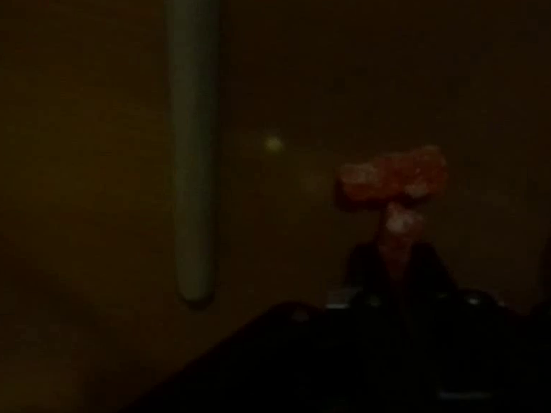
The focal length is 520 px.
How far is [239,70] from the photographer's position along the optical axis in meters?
0.131

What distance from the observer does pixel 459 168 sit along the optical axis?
150mm

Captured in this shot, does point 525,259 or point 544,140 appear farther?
point 525,259

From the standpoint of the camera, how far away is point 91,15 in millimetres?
123

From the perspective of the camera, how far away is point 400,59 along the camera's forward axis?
13.2 centimetres

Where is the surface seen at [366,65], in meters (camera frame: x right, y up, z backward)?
(0.023, 0.036, -0.132)

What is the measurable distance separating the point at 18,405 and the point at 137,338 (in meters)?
0.055

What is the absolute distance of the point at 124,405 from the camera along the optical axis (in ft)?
0.646

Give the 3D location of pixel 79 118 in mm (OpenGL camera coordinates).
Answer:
(-50, 22, -136)

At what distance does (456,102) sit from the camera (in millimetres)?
139

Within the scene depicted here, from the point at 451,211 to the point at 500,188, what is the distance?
0.016 metres

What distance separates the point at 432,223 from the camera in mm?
160

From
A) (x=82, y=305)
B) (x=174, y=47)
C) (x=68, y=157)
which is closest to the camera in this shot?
(x=174, y=47)

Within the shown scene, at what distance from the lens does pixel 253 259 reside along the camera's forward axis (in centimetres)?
16.4

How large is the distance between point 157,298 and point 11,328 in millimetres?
48

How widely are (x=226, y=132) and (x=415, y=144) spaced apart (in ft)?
0.173

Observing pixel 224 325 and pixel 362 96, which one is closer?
pixel 362 96

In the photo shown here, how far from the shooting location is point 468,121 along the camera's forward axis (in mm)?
142

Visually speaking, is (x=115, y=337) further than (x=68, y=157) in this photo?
Yes

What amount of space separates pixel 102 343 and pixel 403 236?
107 millimetres

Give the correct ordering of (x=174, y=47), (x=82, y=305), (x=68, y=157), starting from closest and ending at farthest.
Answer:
(x=174, y=47) → (x=68, y=157) → (x=82, y=305)

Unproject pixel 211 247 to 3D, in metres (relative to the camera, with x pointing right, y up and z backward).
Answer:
(-0.019, -0.012, -0.156)

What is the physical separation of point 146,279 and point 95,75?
6.5cm
